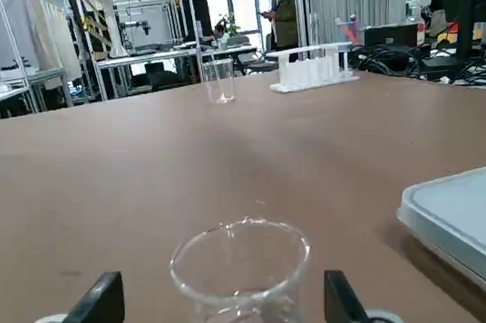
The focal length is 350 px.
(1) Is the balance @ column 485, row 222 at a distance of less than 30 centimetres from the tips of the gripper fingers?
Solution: yes
